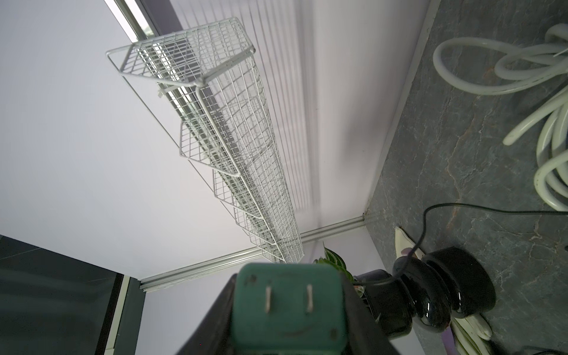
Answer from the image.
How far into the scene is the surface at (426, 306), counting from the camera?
29.8 centimeters.
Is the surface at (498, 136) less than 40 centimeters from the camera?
Yep.
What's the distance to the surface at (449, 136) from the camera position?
30.3 centimeters.
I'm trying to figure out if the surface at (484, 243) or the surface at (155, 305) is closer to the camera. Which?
The surface at (484, 243).
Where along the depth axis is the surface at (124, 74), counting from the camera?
23.3 centimeters.
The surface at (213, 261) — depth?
80.1 centimeters.
